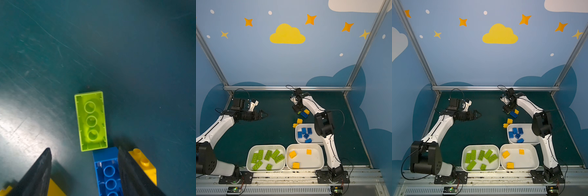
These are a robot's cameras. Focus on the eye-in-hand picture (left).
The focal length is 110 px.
Q1. The distance from the gripper fingertips to the lime-green lego at (91, 121) is what? Use m. Roughly is fine.
A1. 0.04 metres in a straight line.

Q2. The distance from the gripper fingertips to the yellow lego at (145, 163) is what? Use m. Roughly is fine.
A2. 0.08 metres in a straight line.

Q3. The distance from the gripper fingertips to the loose blue lego at (107, 172) is what? Use m. Roughly is fine.
A3. 0.06 metres in a straight line.

